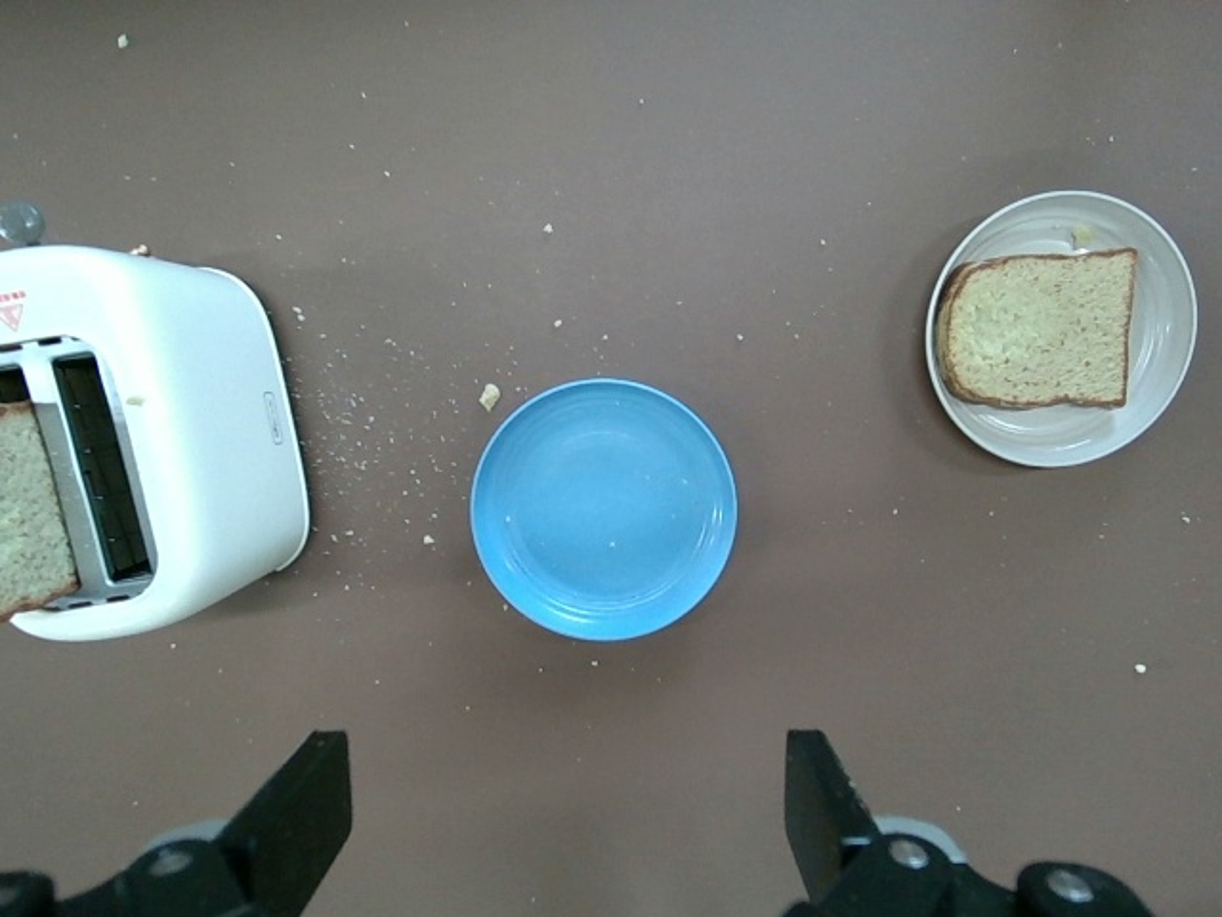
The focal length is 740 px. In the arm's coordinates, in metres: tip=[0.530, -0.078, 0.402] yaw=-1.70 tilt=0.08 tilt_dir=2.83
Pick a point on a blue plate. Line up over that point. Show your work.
Blue plate: pixel (604, 505)
Spot straight below the gripper: (611, 463)
Offset right in the picture ~ -0.006 m
Offset up in the picture ~ -0.032 m
Picture right, in the arm's axes = (cos(yaw), sin(yaw)) = (cos(-1.70), sin(-1.70)) = (-0.129, -0.992)
Picture up, in the arm's axes = (-sin(yaw), cos(yaw)) = (0.992, -0.129)
Move = offset right * picture right + offset up * picture up = -0.006 * (-0.129, -0.992) + (-0.032) * (0.992, -0.129) = (-0.031, 0.010) m
Goal = tip + move = (0.530, -0.078) + (-0.031, 0.010) = (0.499, -0.068) m
Distance to move = sqrt((-0.031)**2 + 0.010**2) = 0.033 m
Already lined up (within 0.02 m)? 0.033 >= 0.02, so no
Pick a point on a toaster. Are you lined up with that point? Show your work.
Toaster: pixel (142, 358)
Spot straight below the gripper: (611, 463)
Offset right in the picture ~ -0.250 m
Offset up in the picture ~ 0.086 m
Picture right, in the arm's axes = (cos(yaw), sin(yaw)) = (cos(-1.70), sin(-1.70)) = (-0.129, -0.992)
Picture up, in the arm's axes = (-sin(yaw), cos(yaw)) = (0.992, -0.129)
Move = offset right * picture right + offset up * picture up = -0.250 * (-0.129, -0.992) + 0.086 * (0.992, -0.129) = (0.118, 0.237) m
Goal = tip + move = (0.530, -0.078) + (0.118, 0.237) = (0.648, 0.159) m
Distance to move = sqrt(0.118**2 + 0.237**2) = 0.265 m
Lined up (within 0.02 m)? 0.265 >= 0.02, so no
